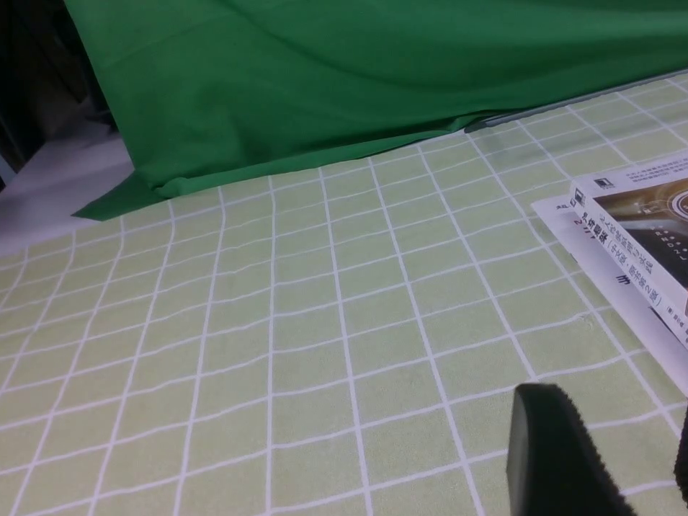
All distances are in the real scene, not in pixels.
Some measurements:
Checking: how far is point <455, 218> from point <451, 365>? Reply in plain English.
About 16.3 centimetres, straight-line.

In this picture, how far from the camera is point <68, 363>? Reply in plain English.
43.4 centimetres, roughly.

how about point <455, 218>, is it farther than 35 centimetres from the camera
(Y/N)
Y

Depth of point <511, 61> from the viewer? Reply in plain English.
Maybe 58.5 centimetres.

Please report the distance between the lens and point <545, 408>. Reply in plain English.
Maybe 10.0 centimetres.

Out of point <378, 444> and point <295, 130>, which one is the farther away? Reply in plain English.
Point <295, 130>, it's more distant.

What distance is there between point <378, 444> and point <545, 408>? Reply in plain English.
~21.6 centimetres

